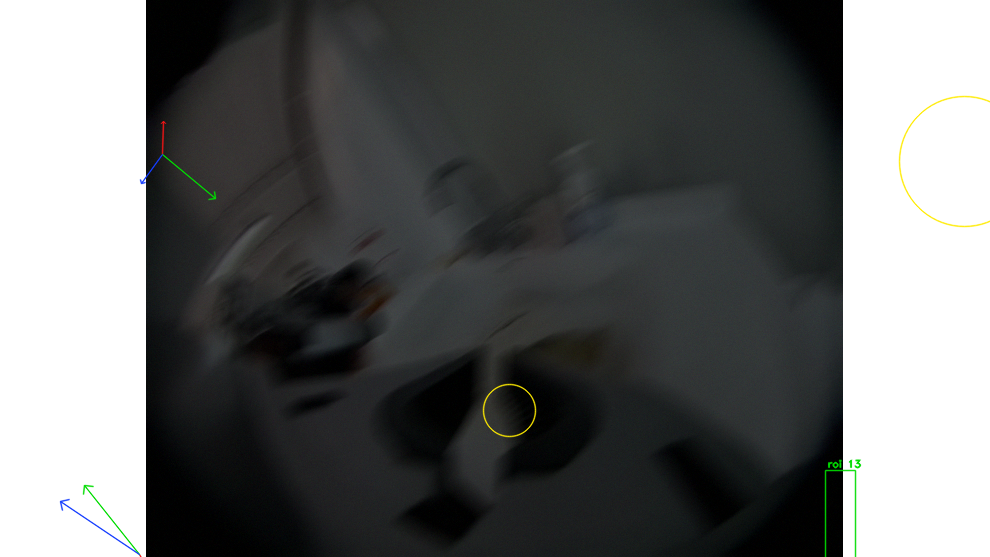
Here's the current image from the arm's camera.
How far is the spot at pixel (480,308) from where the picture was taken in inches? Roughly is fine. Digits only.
21
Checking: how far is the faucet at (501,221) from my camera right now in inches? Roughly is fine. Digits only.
16
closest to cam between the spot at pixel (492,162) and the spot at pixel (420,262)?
spot at pixel (492,162)
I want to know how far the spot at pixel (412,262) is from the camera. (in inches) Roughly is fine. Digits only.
51
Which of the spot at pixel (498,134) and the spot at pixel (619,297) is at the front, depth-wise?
spot at pixel (619,297)
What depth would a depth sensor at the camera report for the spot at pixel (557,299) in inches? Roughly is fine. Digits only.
15
